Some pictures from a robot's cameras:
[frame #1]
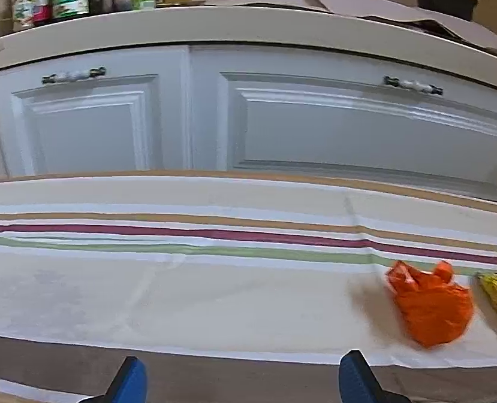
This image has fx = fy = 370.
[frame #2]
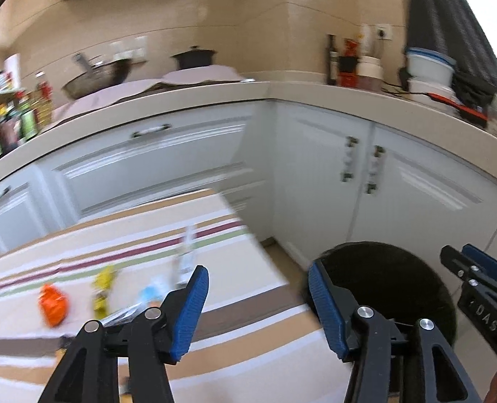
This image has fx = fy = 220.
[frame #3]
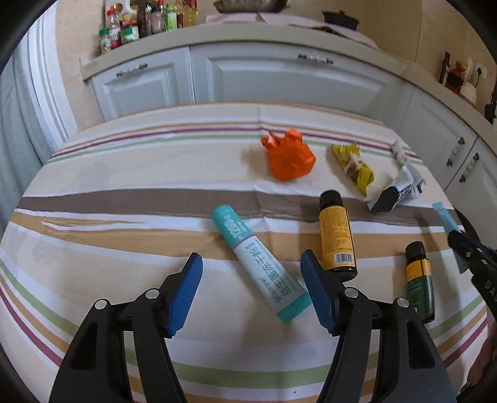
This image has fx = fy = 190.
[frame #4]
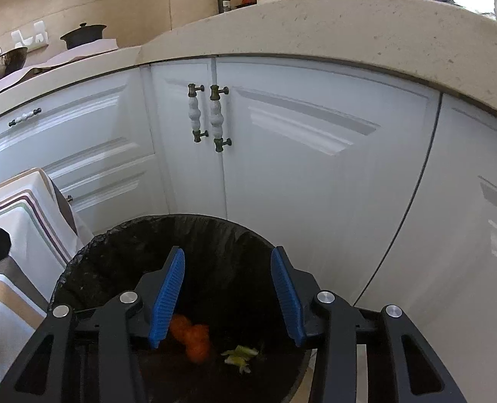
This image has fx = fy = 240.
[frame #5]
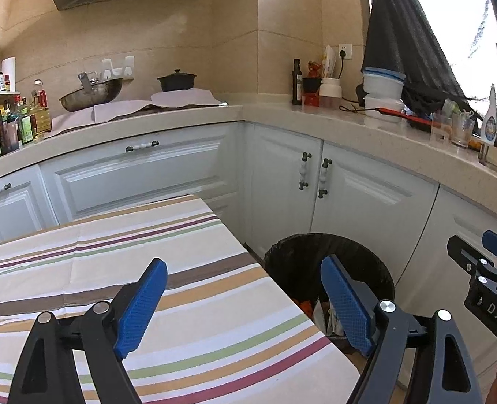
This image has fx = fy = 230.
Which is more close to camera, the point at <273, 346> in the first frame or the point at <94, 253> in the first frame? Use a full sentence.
Weighing the point at <273, 346> in the first frame against the point at <94, 253> in the first frame for camera distance, the nearer is the point at <273, 346> in the first frame.
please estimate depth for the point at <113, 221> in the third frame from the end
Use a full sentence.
As far as I can tell, the point at <113, 221> in the third frame from the end is 140 mm from the camera.
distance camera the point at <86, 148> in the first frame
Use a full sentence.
Seen from the camera, the point at <86, 148> in the first frame lies at a depth of 636 mm.
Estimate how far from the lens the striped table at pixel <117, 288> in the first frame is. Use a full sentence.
The camera is separated from the striped table at pixel <117, 288> in the first frame by 218 mm.
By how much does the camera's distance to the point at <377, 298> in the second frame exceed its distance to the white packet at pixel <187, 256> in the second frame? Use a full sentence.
The depth offset of the point at <377, 298> in the second frame relative to the white packet at pixel <187, 256> in the second frame is 103 mm.
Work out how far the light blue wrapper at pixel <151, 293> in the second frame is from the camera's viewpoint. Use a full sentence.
The light blue wrapper at pixel <151, 293> in the second frame has a depth from the camera of 186 mm.
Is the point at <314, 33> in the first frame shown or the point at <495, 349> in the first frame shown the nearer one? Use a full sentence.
Measured from the camera, the closer of the point at <314, 33> in the first frame shown and the point at <495, 349> in the first frame shown is the point at <495, 349> in the first frame shown.
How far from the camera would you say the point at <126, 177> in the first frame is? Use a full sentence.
The distance from the camera to the point at <126, 177> in the first frame is 363 mm.
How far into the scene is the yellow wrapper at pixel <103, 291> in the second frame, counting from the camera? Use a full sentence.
The depth at the yellow wrapper at pixel <103, 291> in the second frame is 186 mm.
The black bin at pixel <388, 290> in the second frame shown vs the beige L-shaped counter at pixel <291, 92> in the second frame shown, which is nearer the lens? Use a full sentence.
When the black bin at pixel <388, 290> in the second frame shown and the beige L-shaped counter at pixel <291, 92> in the second frame shown are compared by distance to the camera, the closer is the black bin.
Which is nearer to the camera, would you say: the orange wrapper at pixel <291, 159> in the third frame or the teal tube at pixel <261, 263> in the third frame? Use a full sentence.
Depth-wise, of the orange wrapper at pixel <291, 159> in the third frame and the teal tube at pixel <261, 263> in the third frame, the nearer is the teal tube.
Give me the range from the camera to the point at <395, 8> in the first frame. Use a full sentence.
The point at <395, 8> in the first frame lies at roughly 618 mm from the camera.
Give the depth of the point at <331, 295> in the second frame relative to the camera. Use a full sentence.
The depth of the point at <331, 295> in the second frame is 85 mm.
